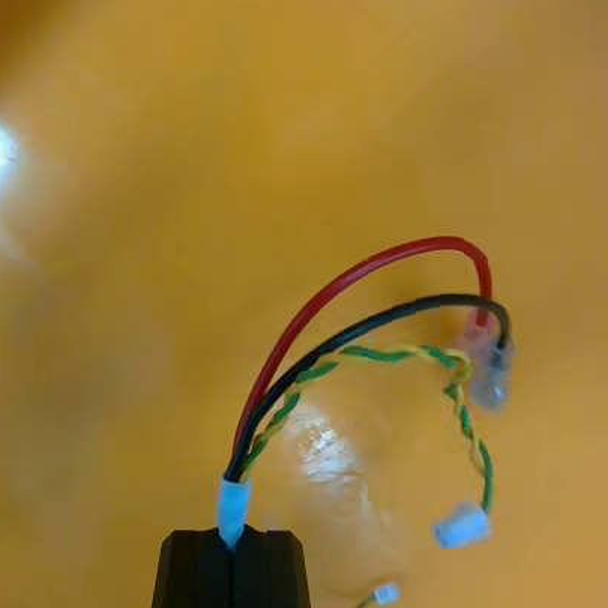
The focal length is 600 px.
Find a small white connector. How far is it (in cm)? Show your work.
Position in the image: (466, 523)
Edge pixels: (434, 535), (487, 516)
Size in pixels = sqrt((487 - 434)^2 + (535 - 516)^2) = 56 px
Physical size ≈ 1.4 cm
Distance = focal length * physical size / size in pixels = 600 * 1.4 / 56 = 15.0 cm
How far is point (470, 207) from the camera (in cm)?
11.7
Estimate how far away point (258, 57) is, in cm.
10.6
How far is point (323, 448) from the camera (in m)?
0.145
